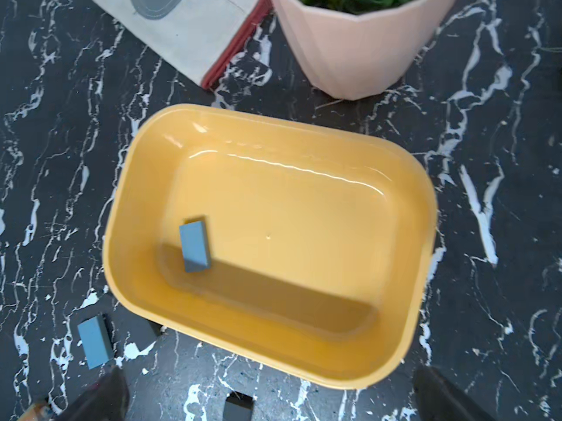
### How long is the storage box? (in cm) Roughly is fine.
24 cm

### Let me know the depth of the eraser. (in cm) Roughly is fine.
28 cm

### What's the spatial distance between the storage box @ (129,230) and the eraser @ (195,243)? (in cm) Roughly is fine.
6 cm

